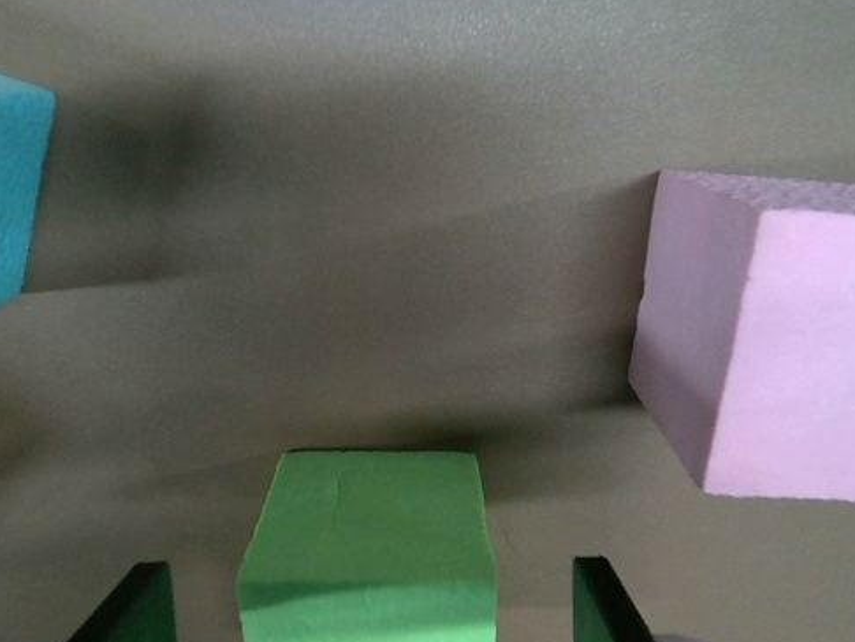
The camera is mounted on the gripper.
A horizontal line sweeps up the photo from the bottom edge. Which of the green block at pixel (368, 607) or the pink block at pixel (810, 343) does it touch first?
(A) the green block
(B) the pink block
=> (A)
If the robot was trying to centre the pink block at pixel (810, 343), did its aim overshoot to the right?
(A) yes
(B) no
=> (B)
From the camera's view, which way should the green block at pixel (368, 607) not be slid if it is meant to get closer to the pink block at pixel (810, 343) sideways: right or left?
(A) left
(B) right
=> (A)
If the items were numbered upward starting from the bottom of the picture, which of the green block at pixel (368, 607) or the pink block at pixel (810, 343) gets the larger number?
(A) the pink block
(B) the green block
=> (A)
